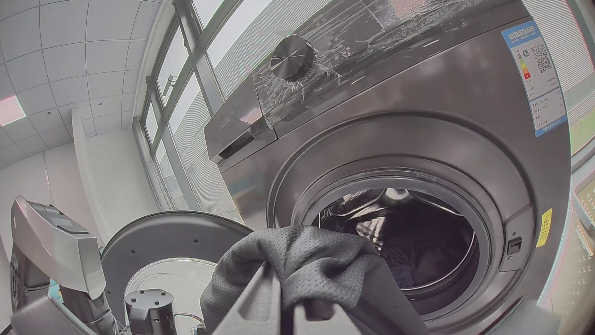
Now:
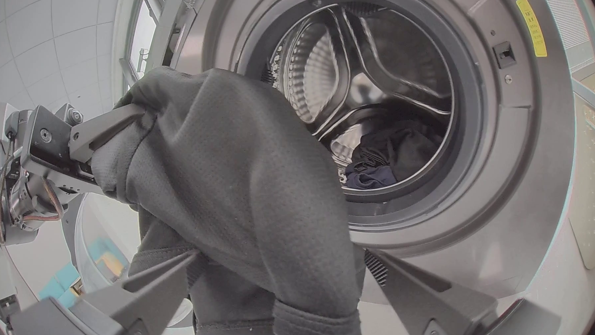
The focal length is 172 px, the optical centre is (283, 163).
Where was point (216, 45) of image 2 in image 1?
[294, 175]
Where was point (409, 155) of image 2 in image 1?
[428, 265]
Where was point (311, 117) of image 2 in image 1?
[343, 201]
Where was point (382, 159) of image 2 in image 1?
[404, 259]
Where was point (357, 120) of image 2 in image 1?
[386, 213]
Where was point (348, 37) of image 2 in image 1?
hidden
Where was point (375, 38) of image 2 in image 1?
hidden
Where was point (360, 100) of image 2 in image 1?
[391, 199]
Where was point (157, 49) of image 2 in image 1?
[215, 135]
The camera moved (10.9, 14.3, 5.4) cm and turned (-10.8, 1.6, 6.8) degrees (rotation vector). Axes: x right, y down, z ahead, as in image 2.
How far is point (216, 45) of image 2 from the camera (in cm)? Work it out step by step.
Match in image 1: (294, 175)
Lens distortion: too large to triangulate
Depth ≈ 21.9 cm
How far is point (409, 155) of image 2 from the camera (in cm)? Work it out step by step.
Match in image 1: (428, 265)
Lens distortion: too large to triangulate
Depth ≈ 25.8 cm
